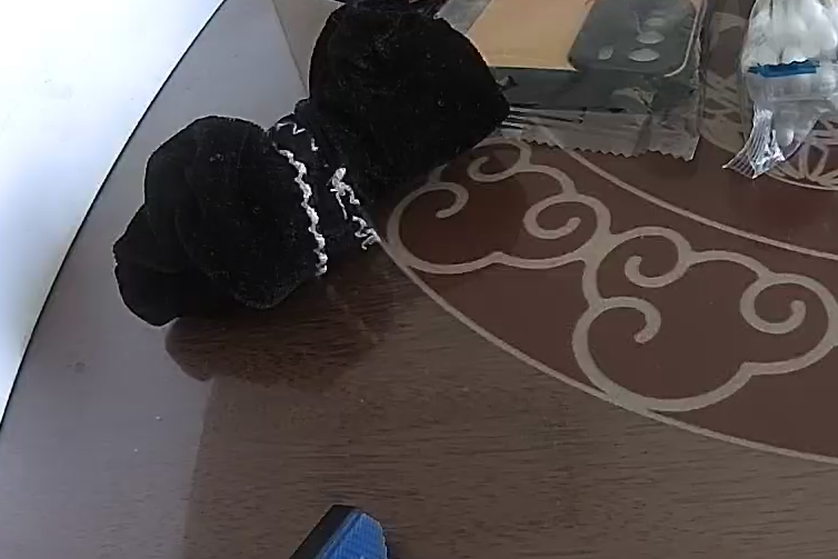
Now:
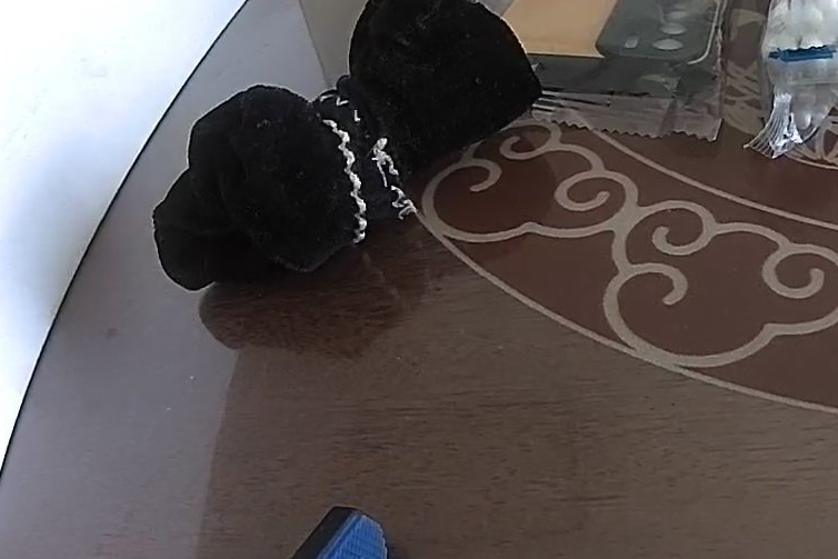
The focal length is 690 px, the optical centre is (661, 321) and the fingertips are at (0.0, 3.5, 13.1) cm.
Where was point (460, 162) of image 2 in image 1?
[426, 186]
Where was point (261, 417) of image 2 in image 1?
[229, 459]
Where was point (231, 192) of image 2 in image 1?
[187, 230]
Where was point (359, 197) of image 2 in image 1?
[317, 232]
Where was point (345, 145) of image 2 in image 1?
[301, 177]
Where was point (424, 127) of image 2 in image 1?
[384, 153]
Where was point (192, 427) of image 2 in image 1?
[161, 468]
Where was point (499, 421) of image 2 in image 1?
[464, 470]
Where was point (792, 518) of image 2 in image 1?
out of view
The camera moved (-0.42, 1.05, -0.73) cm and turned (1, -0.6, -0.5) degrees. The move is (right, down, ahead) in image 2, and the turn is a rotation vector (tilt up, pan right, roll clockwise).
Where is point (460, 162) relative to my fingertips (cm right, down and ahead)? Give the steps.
Match in image 1: (426, 186)
Lens distortion: small
Without the rotation = (426, 186) rotated by (-1, 0.6, 0.5) degrees = (436, 197)
Disparity in y = 197 - 162 = 35 px
Pixels from centre = 197 - 321 = -124 px
Depth = (focal length · move down - pixels from centre · move ahead) / disparity = (690 · 1.05 - (-124) · (-0.73)) / 35 = (724.5 - 90.52) / 35 = 633.98 / 35 = 18.1 cm
Right of the camera ≈ -5.6 cm
Down from the camera ≈ -4.4 cm
Offset = (right, down, depth) - fingertips = (-5.6, -4.4, 18.1) - (0.0, 3.5, 13.1) = (-5.6, -7.9, 5.0) cm
Would closing now pinch that exact spot? no
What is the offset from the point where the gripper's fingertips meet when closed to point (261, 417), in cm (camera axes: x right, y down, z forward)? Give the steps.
Match in image 1: (229, 459)
Lens distortion: too large to triangulate
Depth ≈ 13.4 cm
Right of the camera ≈ -8.9 cm
Down from the camera ≈ 2.1 cm
Offset = (right, down, depth) - fingertips = (-8.9, 2.1, 13.4) - (0.0, 3.5, 13.1) = (-8.9, -1.4, 0.3) cm
Would closing now pinch that exact spot? no
